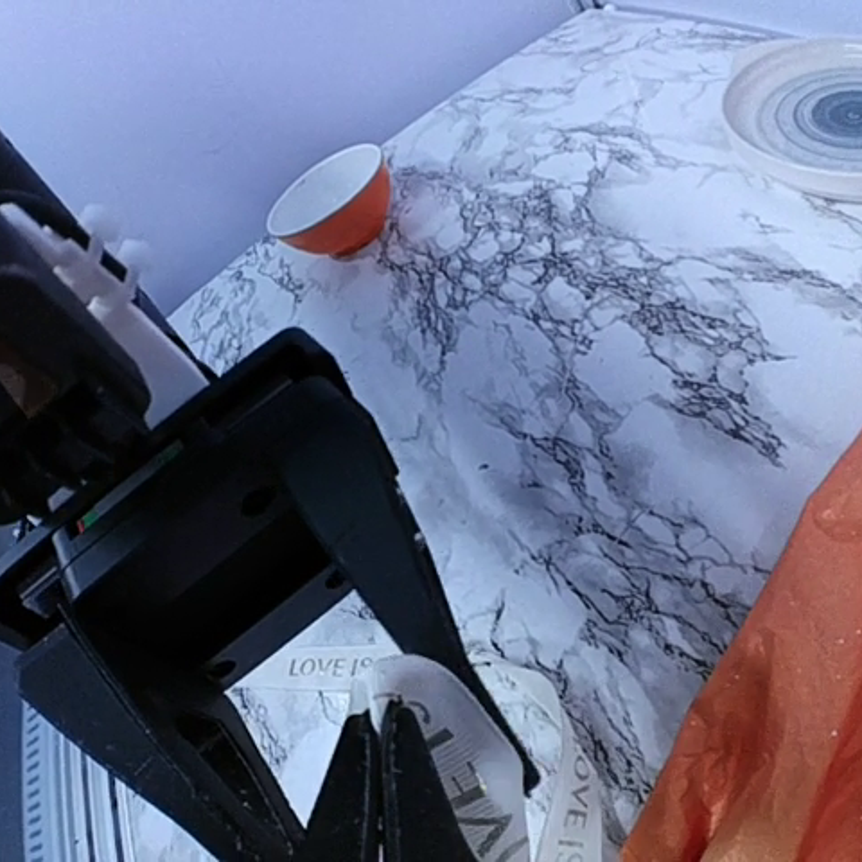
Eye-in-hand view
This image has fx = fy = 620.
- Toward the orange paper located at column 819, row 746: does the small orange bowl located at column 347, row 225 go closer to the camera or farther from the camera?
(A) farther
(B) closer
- (B) closer
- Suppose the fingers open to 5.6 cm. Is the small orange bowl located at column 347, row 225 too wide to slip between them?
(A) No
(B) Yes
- (B) Yes
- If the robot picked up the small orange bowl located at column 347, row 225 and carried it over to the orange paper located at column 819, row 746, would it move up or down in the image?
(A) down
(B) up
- (A) down
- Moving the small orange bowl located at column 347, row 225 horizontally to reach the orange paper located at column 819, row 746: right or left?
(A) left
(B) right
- (B) right
